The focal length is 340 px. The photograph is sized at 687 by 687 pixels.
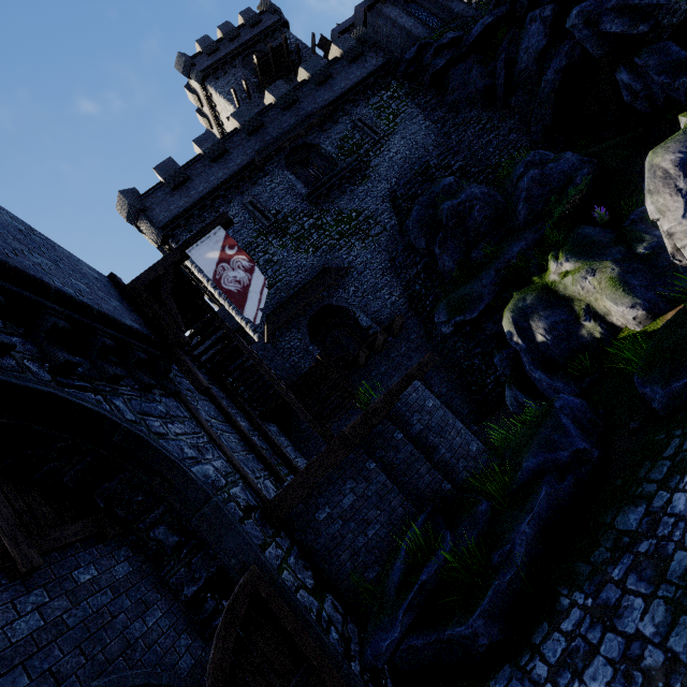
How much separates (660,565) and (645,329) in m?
7.03

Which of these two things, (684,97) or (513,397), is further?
(684,97)

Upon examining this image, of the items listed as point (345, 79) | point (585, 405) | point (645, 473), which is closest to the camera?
point (645, 473)

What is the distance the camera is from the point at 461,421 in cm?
1001

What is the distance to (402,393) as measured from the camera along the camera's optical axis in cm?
885

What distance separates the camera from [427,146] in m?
22.3

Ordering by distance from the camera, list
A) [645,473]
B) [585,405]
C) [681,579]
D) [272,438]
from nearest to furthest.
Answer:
[681,579], [645,473], [585,405], [272,438]

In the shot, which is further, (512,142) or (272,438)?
(512,142)

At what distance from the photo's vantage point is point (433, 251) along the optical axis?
59.9 feet

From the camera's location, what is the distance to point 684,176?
20.6 ft

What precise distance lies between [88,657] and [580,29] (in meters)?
26.4

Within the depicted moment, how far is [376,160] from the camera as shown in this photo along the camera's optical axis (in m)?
22.1

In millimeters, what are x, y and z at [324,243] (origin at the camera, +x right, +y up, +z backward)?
(-1125, 6008, -20562)

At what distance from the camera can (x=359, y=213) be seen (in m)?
21.1

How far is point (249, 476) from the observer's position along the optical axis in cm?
773

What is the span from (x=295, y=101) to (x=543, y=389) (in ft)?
76.4

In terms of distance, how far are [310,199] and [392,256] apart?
6115 mm

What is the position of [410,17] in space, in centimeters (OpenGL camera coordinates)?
(494, 2399, -2530)

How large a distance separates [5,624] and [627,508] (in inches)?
285

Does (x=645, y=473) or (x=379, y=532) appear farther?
(x=379, y=532)

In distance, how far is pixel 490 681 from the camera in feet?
15.4

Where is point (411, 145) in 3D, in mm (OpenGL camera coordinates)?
(4437, 12892, -22359)

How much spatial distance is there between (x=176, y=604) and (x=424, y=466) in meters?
5.23
